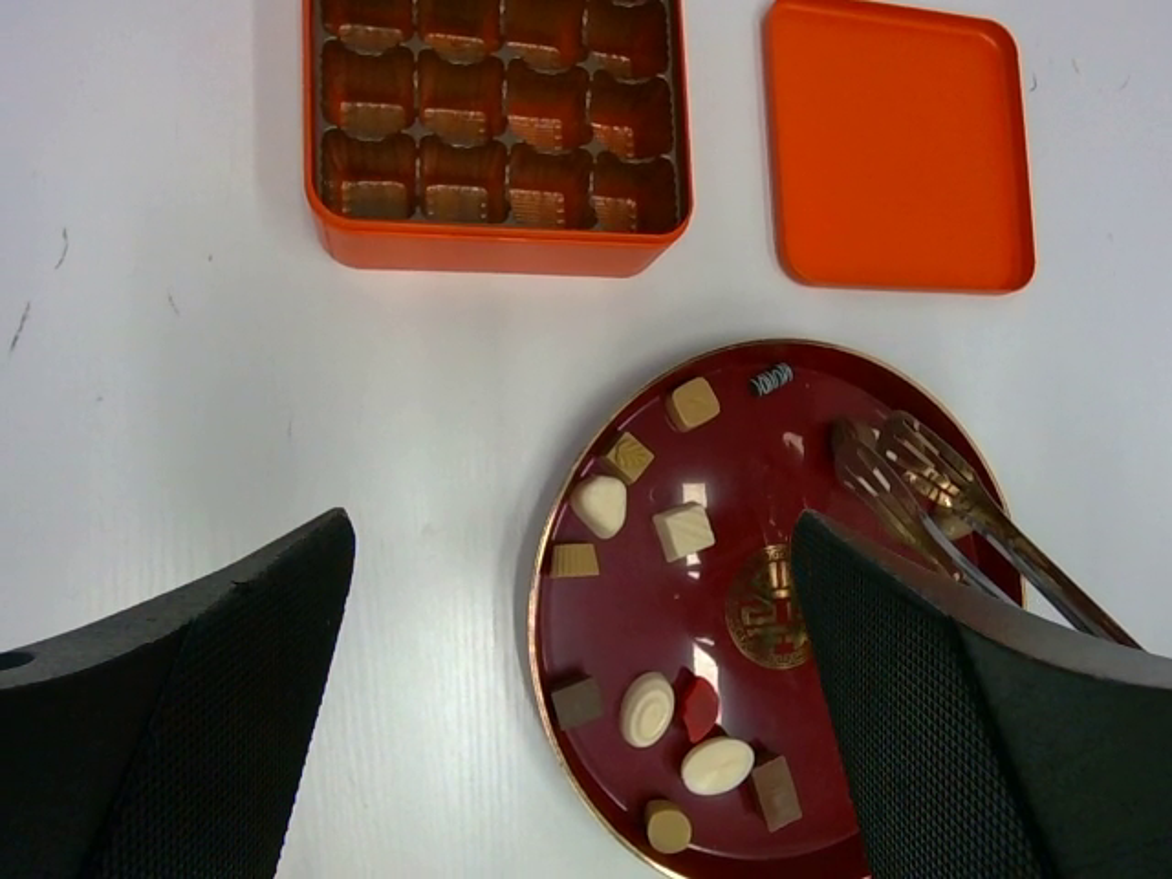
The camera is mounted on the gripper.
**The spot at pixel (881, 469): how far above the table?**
1.0 inches

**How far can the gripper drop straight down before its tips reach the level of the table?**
9.2 inches

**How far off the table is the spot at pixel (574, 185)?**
0.7 inches

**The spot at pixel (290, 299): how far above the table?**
0.0 inches

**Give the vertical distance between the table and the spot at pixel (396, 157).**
0.7 inches

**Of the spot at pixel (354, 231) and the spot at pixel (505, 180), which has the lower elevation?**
the spot at pixel (505, 180)

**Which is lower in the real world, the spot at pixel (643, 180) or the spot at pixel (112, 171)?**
the spot at pixel (112, 171)

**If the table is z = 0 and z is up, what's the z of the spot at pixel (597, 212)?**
0.6 inches

